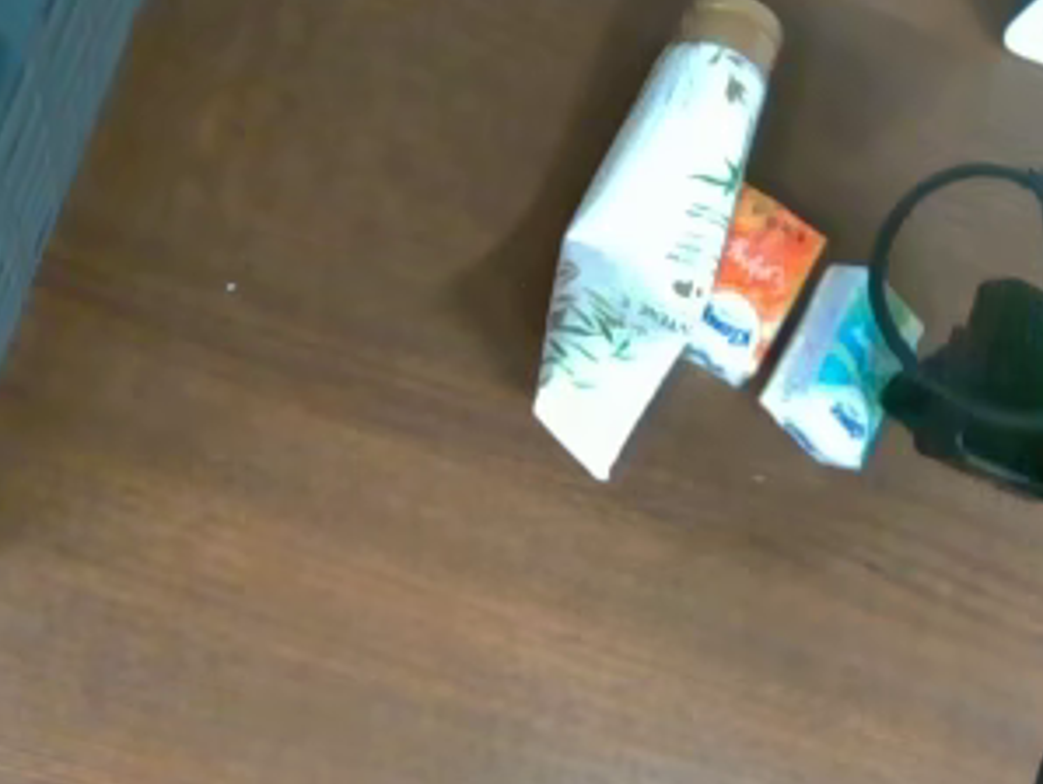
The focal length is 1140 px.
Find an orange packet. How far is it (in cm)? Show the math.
Pixel: (768, 260)
Edge pixels: (727, 378), (786, 206)
Apparent span = sqrt((786 - 727)^2 + (378 - 206)^2) = 182 px
Physical span: about 8.2 cm
Distance = focal length * physical span / apparent span = 1140 * 8.2 / 182 = 51.4 cm
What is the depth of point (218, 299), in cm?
46.9
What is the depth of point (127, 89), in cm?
47.3
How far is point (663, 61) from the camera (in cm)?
49.4
